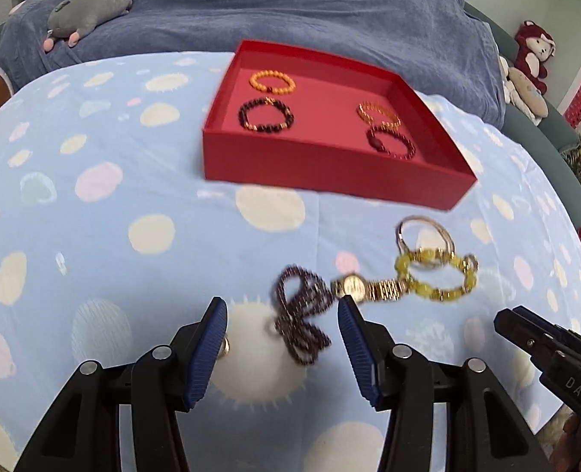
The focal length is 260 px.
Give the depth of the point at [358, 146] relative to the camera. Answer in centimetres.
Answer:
26.4
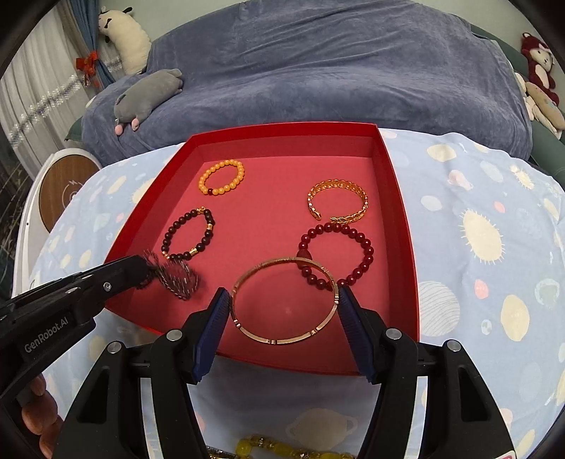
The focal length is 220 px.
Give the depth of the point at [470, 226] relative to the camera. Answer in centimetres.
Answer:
16.3
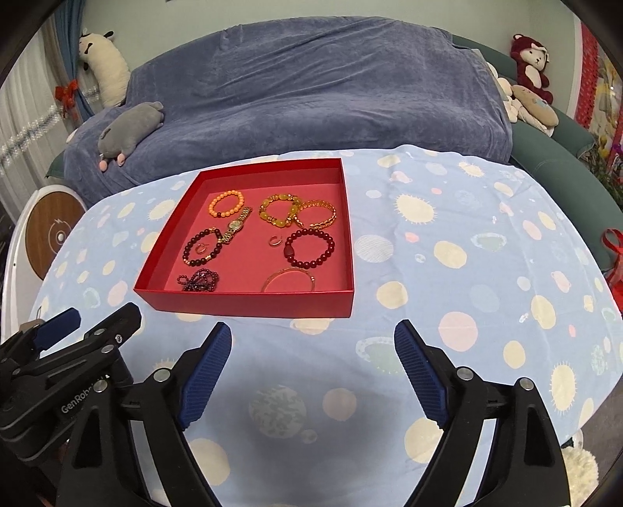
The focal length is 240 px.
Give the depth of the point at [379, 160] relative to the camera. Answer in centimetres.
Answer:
43.2
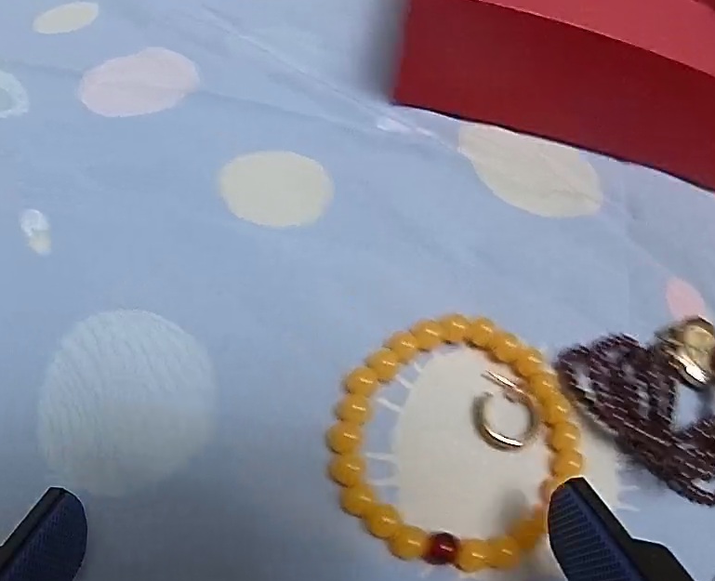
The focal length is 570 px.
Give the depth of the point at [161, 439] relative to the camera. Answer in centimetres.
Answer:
12.4
